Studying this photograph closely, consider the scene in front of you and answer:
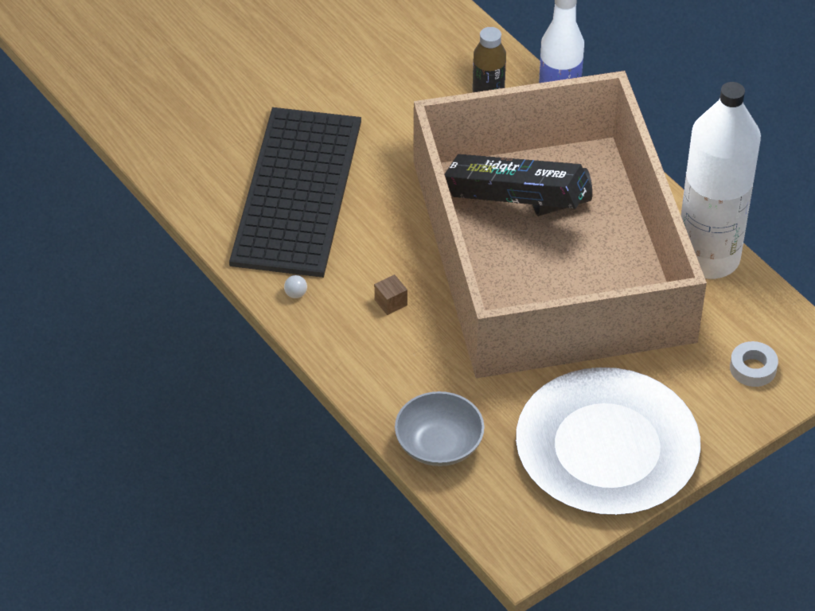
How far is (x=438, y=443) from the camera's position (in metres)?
2.90

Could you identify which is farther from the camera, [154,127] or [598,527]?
[154,127]

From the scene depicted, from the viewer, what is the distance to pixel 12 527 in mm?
3626

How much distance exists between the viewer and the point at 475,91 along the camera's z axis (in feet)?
10.79

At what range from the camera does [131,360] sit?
3.85 metres

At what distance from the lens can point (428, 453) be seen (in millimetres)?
2889

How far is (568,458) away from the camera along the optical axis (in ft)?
9.46

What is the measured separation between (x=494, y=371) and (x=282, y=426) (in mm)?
859

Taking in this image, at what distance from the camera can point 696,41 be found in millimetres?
4359

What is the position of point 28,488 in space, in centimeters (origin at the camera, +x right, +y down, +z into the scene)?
(-61.1, 29.4, 367.7)

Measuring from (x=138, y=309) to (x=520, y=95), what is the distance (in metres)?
1.03

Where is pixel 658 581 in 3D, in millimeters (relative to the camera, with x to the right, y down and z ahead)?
(392, 430, 3561)

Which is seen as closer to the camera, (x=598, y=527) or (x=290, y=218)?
(x=598, y=527)

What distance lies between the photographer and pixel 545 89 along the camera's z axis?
3155mm

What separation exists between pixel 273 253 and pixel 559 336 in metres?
0.42

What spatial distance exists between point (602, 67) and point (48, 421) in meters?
1.28

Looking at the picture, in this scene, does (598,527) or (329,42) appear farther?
(329,42)
